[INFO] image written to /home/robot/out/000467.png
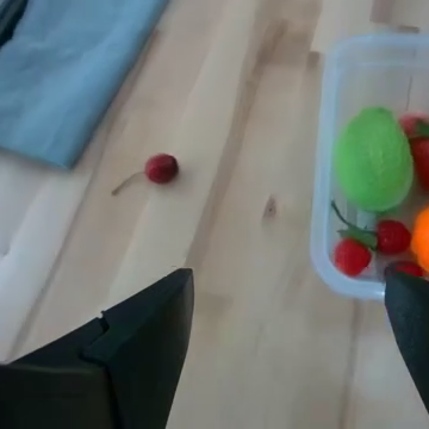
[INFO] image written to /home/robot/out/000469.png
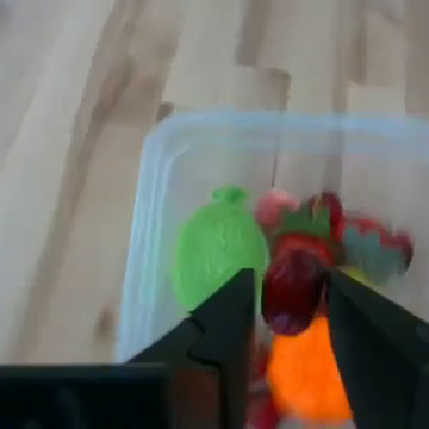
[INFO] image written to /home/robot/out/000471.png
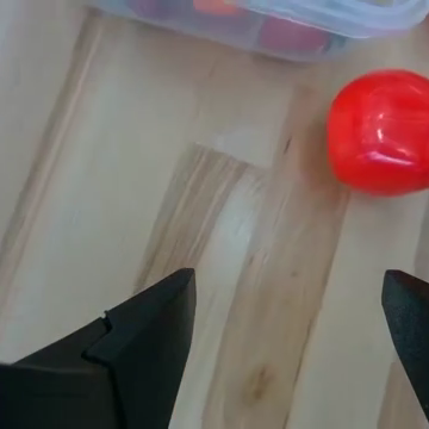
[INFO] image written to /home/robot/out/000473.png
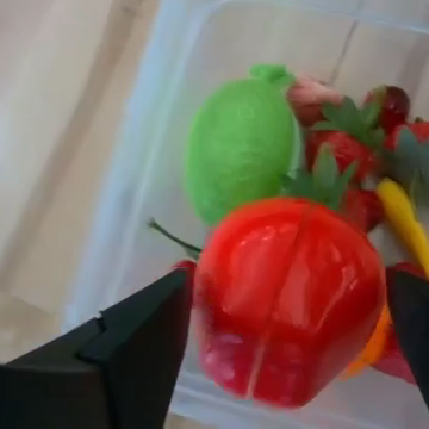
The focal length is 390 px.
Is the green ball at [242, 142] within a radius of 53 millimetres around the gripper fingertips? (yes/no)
no
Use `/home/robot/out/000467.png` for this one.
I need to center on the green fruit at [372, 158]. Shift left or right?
right
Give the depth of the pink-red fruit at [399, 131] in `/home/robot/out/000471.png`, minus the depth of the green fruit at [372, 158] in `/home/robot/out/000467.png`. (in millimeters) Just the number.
-79
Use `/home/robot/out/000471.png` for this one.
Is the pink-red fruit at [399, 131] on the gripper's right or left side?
right
